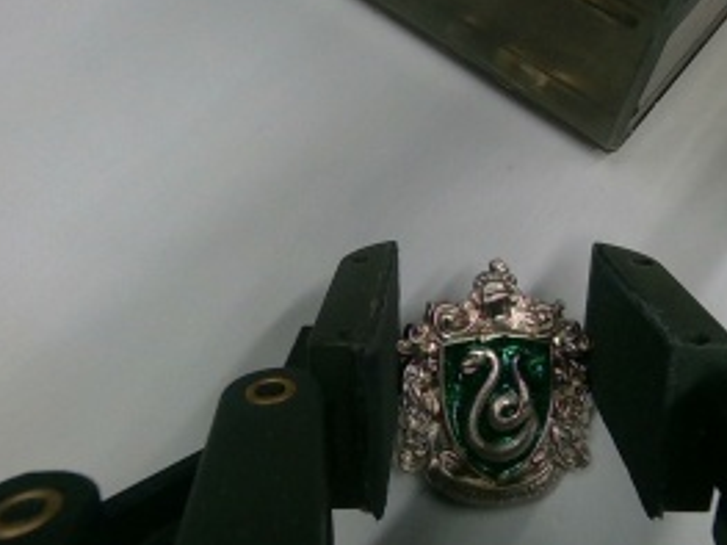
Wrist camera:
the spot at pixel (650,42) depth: 9.2 centimetres.
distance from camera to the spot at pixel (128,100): 14.4 centimetres.
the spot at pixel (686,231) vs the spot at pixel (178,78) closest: The spot at pixel (686,231).
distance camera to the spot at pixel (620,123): 11.3 centimetres.
